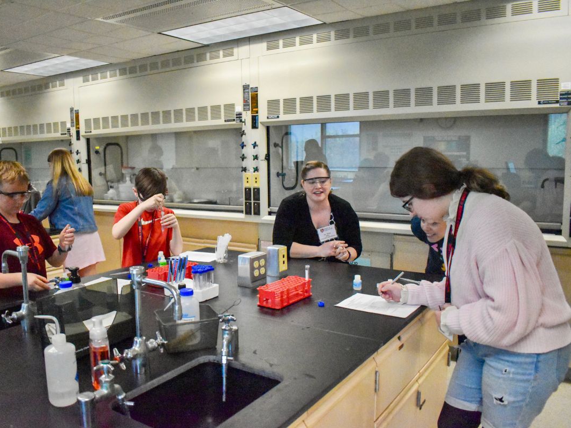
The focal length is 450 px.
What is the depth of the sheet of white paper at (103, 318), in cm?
146.9
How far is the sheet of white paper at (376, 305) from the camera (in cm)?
180.9
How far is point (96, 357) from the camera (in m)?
1.19
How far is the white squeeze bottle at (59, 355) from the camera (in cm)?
109.5
